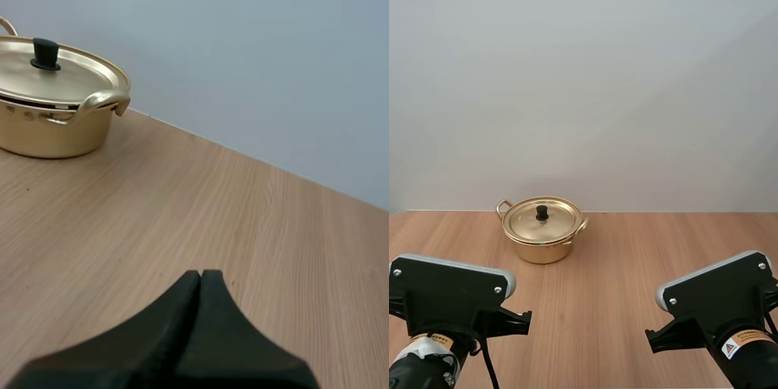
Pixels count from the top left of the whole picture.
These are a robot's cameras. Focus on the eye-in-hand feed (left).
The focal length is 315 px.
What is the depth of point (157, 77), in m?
0.448
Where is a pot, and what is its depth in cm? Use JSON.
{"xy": [42, 120], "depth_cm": 28.6}
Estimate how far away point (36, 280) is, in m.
0.225
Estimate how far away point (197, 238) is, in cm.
31.2
